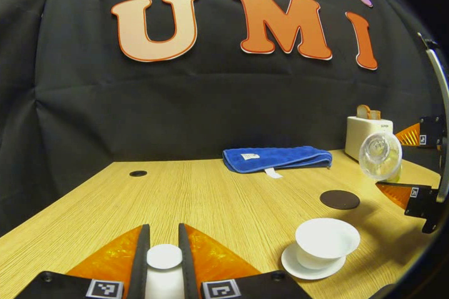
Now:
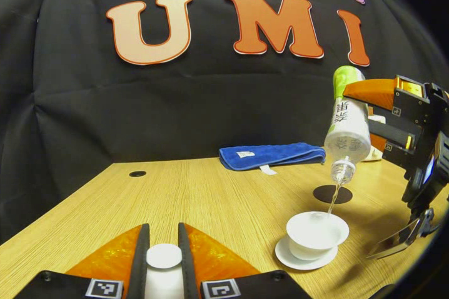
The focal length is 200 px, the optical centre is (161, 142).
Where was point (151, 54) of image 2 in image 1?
[156, 50]
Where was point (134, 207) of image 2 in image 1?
[134, 208]
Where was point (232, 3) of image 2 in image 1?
[240, 1]
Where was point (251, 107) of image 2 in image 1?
[256, 107]
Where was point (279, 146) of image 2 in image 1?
[284, 148]
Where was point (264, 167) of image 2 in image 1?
[269, 171]
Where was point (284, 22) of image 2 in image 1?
[292, 22]
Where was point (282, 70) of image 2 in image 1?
[290, 71]
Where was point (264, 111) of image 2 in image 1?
[270, 112]
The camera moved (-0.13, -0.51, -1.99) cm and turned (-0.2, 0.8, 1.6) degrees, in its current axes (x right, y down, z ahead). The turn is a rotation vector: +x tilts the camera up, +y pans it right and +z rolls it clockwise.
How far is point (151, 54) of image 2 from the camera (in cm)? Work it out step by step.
Match in image 1: (156, 50)
Lens distortion: too large to triangulate
Depth ≈ 63.4 cm
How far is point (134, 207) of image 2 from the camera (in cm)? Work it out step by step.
Match in image 1: (134, 208)
Lens distortion: too large to triangulate
Depth ≈ 40.5 cm
